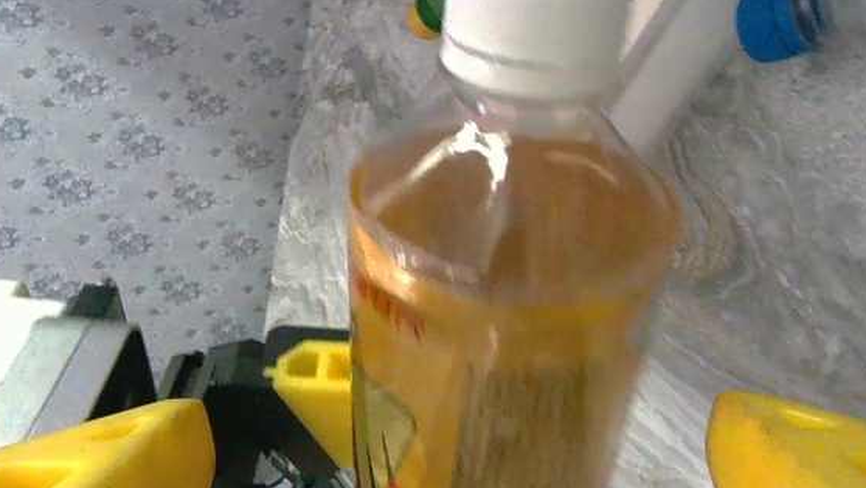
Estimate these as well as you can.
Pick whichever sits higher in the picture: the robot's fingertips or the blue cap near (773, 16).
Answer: The blue cap near (773, 16) is higher in the picture.
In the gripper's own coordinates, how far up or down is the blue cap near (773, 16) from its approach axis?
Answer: The up/down offset of the blue cap near (773, 16) from the tool axis, in the gripper frame, is 0.036 m up.
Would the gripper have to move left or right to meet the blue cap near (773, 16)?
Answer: Horizontally, the blue cap near (773, 16) is offset from the gripper to the right.
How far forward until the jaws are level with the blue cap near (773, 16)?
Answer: The axial distance from the jaws to the blue cap near (773, 16) is 0.162 m.
